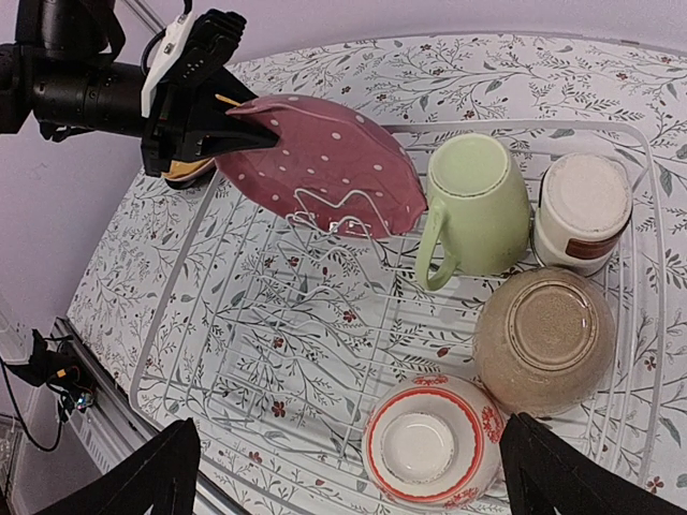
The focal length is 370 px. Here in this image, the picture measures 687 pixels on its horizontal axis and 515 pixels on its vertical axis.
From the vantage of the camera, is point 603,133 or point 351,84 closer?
point 603,133

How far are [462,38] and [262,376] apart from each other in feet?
1.80

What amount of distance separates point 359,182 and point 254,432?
275mm

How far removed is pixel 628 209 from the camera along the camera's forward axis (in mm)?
185

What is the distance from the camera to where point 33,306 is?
0.62 m

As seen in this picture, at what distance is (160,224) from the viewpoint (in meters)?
0.60

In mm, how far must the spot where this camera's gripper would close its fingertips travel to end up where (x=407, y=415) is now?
137

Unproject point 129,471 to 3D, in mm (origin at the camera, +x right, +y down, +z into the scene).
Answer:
(-47, 48, 61)

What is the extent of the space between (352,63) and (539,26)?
0.31 metres

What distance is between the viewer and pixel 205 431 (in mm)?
374

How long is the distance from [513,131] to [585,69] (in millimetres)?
156

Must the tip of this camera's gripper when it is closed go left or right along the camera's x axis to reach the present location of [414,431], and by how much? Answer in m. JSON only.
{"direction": "right", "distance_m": 0.043}

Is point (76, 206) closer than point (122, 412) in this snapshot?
No

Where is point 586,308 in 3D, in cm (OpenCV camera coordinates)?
(15.3, 3.4, 19.5)

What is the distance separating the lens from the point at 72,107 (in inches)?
7.90

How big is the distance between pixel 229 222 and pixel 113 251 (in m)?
0.34

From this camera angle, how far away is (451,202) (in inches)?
8.94

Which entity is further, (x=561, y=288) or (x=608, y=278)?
(x=608, y=278)

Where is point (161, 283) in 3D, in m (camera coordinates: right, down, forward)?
(-0.286, 0.045, 0.522)

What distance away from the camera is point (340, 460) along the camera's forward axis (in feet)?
0.99

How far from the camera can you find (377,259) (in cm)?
37.8

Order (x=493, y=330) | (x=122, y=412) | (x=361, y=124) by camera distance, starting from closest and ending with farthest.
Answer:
1. (x=493, y=330)
2. (x=361, y=124)
3. (x=122, y=412)

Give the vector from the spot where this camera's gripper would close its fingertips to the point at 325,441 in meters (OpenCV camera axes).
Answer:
(-0.020, 0.124, 0.222)

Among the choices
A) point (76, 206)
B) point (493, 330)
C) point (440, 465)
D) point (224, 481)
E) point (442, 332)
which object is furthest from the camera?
point (76, 206)

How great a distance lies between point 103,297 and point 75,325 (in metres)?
0.12

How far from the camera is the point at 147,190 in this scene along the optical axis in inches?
26.87

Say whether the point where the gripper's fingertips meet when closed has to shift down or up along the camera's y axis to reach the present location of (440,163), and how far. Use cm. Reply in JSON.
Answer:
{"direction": "up", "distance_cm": 11.4}
